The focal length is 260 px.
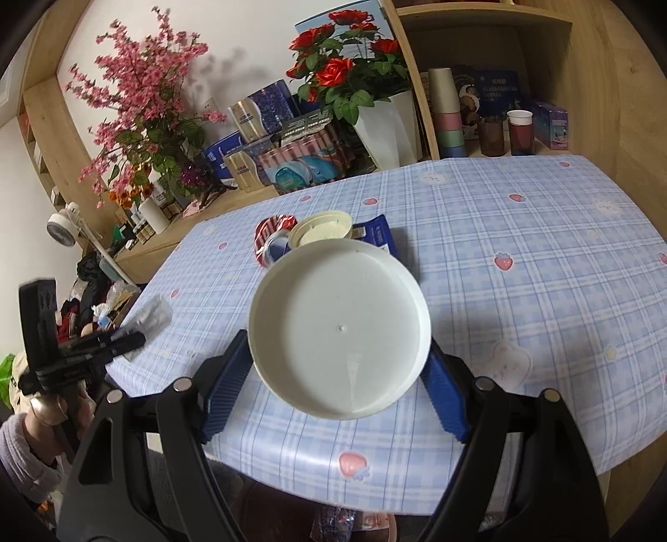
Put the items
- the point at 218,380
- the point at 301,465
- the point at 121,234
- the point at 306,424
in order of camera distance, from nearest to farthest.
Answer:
the point at 218,380 < the point at 301,465 < the point at 306,424 < the point at 121,234

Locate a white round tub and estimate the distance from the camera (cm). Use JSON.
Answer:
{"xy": [339, 329], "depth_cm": 10.1}

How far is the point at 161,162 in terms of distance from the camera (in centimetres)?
92.7

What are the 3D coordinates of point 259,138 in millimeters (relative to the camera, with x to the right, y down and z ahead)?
(-255, -444, 780)

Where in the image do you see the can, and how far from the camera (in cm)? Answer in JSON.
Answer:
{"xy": [270, 239], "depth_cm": 37.9}

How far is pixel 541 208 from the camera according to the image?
0.973 feet

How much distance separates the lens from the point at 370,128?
1.683 ft

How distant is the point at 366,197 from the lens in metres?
0.487

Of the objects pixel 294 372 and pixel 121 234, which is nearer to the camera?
pixel 294 372

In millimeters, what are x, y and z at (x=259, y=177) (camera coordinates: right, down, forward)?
(-264, -320, 847)

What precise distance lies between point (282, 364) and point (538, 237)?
13.79 inches

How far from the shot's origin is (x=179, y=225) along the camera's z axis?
1.038m

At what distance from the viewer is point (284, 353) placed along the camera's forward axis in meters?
0.095

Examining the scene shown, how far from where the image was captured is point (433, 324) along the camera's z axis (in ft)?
0.813

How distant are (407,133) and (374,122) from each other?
8.1 centimetres

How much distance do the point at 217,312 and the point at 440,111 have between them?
59.9 centimetres

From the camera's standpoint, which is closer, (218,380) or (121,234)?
(218,380)

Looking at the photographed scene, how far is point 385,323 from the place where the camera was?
0.102 metres

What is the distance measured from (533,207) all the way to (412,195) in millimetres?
221
